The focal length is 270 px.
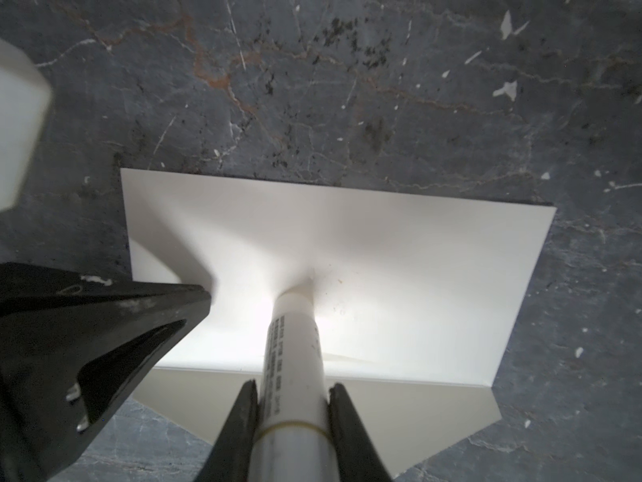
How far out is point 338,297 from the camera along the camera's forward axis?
154 millimetres

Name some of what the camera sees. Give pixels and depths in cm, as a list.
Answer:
- envelope (387, 250): 14.9 cm
- white glue stick (292, 354): 10.2 cm

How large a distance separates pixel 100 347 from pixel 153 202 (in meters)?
0.07

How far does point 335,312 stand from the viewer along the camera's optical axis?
156mm

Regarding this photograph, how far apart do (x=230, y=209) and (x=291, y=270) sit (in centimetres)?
4.4

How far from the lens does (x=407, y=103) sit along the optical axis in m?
0.13

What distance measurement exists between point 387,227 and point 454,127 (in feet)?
0.18

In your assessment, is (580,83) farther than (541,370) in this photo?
No

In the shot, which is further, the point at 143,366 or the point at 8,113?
the point at 143,366

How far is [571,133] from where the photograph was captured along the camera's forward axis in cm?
14.4

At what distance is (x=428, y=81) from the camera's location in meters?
0.13

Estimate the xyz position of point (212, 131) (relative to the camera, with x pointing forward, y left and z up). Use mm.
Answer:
(124, 52, 49)

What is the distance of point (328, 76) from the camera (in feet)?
0.41

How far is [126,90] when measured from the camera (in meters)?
0.12

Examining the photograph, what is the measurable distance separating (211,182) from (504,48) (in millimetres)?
146

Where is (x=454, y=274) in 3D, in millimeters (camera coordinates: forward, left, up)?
(158, -73, -17)

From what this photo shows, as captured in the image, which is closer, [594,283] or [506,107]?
[506,107]

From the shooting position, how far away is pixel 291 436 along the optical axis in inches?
2.66
